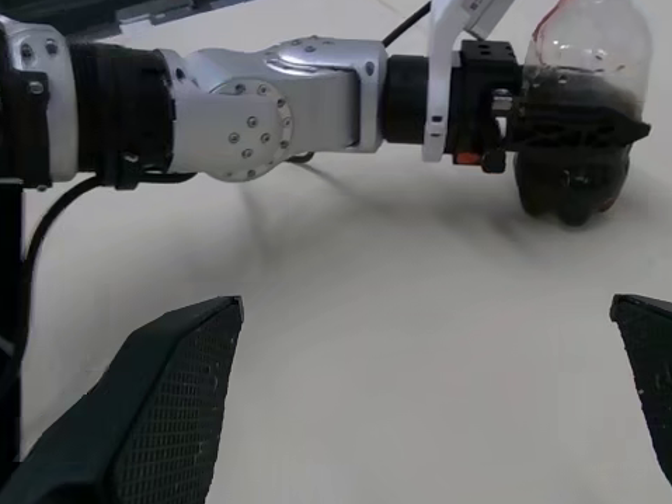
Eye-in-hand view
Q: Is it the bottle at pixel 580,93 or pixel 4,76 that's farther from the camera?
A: I think the bottle at pixel 580,93.
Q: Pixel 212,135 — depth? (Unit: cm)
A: 28.0 cm from the camera.
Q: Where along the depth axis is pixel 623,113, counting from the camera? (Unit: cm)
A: The camera is 27.7 cm from pixel 623,113.
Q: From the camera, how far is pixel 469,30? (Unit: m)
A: Pixel 469,30 sits about 0.275 m away.
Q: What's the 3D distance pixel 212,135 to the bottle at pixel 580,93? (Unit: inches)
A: About 7.4 in apart.
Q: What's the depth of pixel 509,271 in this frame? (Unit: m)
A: Approximately 0.305 m.
